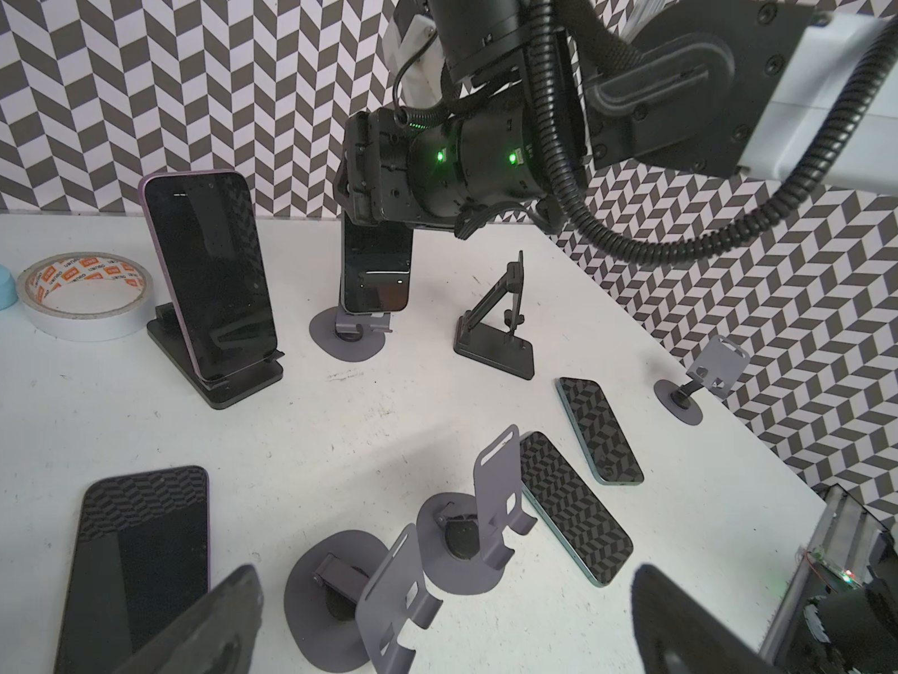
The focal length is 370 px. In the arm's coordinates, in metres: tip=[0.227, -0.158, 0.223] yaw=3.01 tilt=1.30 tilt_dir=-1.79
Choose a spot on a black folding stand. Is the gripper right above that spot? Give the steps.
Black folding stand: pixel (493, 347)
Where the gripper would land: below the picture
Error right in the picture ≈ 0.147 m
Error up in the picture ≈ 0.355 m
Picture right, in the arm's axes = (cos(yaw), sin(yaw)) = (cos(3.01), sin(3.01)) = (-0.991, 0.131)
Picture up, in the arm's axes = (-sin(yaw), cos(yaw)) = (-0.131, -0.991)
Move = error right × picture right + error up × picture up = 0.147 × (-0.991, 0.131) + 0.355 × (-0.131, -0.991) = (-0.192, -0.333) m
New position = tip + move = (0.227, -0.158) + (-0.192, -0.333) = (0.035, -0.491) m
Length of the move = √((-0.192)² + (-0.333)²) = 0.384 m
Lined up (within 0.02 m)? 0.384 ≥ 0.02, so no
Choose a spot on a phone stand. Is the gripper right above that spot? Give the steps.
Phone stand: pixel (463, 523)
Where the gripper would land: below the picture
Error right in the picture ≈ 0.090 m
Error up in the picture ≈ 0.120 m
Picture right, in the arm's axes = (cos(yaw), sin(yaw)) = (cos(3.01), sin(3.01)) = (-0.991, 0.131)
Picture up, in the arm's axes = (-sin(yaw), cos(yaw)) = (-0.131, -0.991)
Move = error right × picture right + error up × picture up = 0.090 × (-0.991, 0.131) + 0.120 × (-0.131, -0.991) = (-0.105, -0.107) m
New position = tip + move = (0.227, -0.158) + (-0.105, -0.107) = (0.122, -0.265) m
Length of the move = √((-0.105)² + (-0.107)²) = 0.150 m
Lined up (within 0.02 m)? 0.150 ≥ 0.02, so no
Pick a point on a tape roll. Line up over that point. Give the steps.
Tape roll: pixel (85, 293)
Where the gripper would land: below the picture
Error right in the picture ≈ -0.289 m
Error up in the picture ≈ 0.277 m
Picture right, in the arm's axes = (cos(yaw), sin(yaw)) = (cos(3.01), sin(3.01)) = (-0.991, 0.131)
Picture up, in the arm's axes = (-sin(yaw), cos(yaw)) = (-0.131, -0.991)
Move = error right × picture right + error up × picture up = -0.289 × (-0.991, 0.131) + 0.277 × (-0.131, -0.991) = (0.250, -0.312) m
New position = tip + move = (0.227, -0.158) + (0.250, -0.312) = (0.477, -0.470) m
Length of the move = √(0.250² + (-0.312)²) = 0.400 m
Already lined up (within 0.02 m)? 0.400 ≥ 0.02, so no
